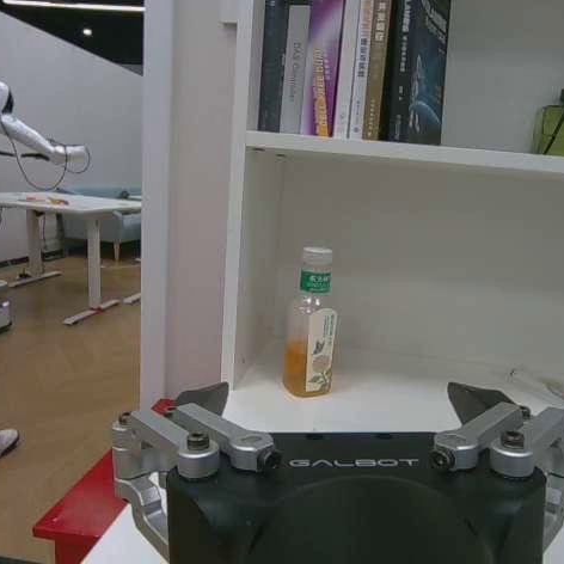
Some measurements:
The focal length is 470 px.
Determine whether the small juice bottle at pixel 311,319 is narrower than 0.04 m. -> nope
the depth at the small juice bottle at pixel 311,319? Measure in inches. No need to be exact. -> Approximately 24 in.
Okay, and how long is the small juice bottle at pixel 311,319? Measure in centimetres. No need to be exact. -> My estimate is 20 cm.
